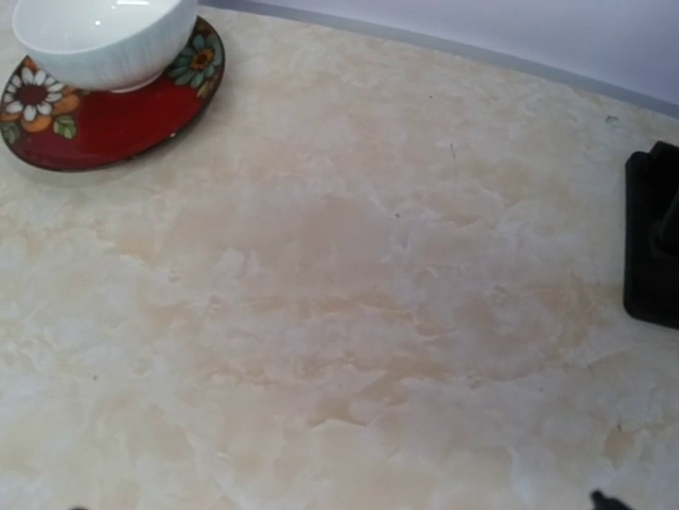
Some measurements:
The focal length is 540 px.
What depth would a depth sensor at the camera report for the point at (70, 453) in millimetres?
241 millimeters
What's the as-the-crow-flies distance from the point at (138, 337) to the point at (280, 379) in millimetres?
78 millimeters
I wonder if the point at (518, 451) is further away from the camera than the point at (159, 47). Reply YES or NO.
NO
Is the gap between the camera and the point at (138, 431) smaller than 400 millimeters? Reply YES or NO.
YES
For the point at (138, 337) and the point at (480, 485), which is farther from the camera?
the point at (138, 337)
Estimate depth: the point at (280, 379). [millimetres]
259 millimeters
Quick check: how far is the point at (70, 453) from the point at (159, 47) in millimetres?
226 millimeters
